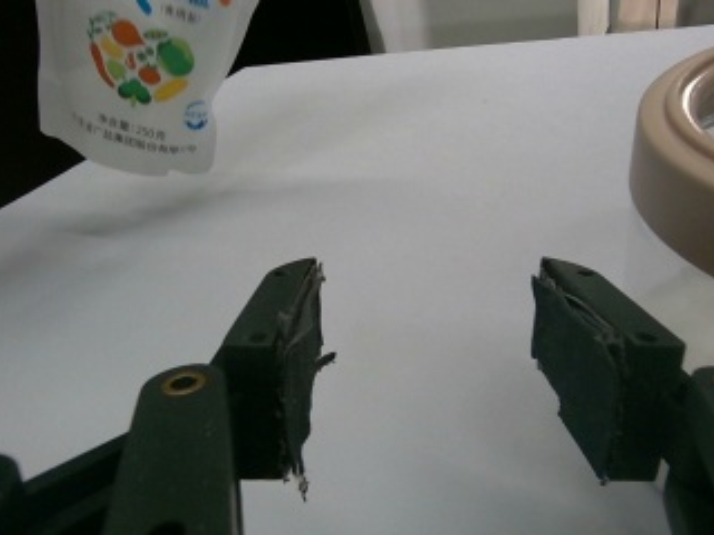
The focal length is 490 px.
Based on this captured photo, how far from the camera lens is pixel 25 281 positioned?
30.5cm

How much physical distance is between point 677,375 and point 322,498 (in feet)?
0.36

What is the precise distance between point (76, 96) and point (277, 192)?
12.2cm

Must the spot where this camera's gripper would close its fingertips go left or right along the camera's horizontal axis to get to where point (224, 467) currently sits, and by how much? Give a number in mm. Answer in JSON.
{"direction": "left", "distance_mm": 31}

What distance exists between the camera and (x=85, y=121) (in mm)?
289

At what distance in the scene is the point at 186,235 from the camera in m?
0.30

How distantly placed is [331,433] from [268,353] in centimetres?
10.0

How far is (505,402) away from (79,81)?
0.28 m

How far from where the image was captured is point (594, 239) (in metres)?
0.20

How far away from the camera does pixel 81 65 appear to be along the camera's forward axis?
0.898 ft

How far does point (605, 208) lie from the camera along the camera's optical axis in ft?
0.70

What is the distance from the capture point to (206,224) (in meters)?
0.30

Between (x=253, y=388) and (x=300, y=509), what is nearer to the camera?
(x=253, y=388)

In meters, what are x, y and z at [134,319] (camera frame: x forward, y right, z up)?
(0.243, -0.108, -0.026)

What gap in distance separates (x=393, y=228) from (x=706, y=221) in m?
0.18

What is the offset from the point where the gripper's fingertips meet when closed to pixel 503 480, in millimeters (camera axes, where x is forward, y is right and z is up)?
(23, 26, -54)

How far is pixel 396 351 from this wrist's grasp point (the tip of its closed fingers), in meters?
0.08

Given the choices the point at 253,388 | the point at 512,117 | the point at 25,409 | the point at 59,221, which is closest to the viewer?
the point at 253,388

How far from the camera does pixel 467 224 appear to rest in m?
0.23

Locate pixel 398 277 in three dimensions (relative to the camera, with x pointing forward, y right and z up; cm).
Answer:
(21.5, 1.9, -0.4)

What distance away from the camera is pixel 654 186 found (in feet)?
0.26

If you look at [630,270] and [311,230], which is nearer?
[630,270]

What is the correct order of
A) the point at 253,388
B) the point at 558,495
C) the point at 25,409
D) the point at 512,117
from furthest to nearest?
the point at 512,117
the point at 25,409
the point at 558,495
the point at 253,388

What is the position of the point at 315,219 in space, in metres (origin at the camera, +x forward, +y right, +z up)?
(0.272, -0.022, 0.027)

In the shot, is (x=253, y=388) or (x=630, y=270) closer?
(x=253, y=388)

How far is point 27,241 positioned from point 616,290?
0.38 meters

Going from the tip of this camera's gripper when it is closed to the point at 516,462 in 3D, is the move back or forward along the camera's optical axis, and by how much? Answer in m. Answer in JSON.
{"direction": "forward", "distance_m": 0.026}
